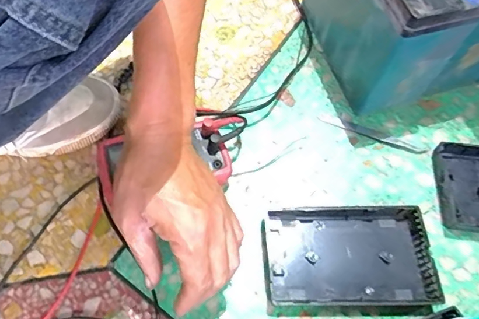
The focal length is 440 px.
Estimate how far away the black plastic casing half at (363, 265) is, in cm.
41.9
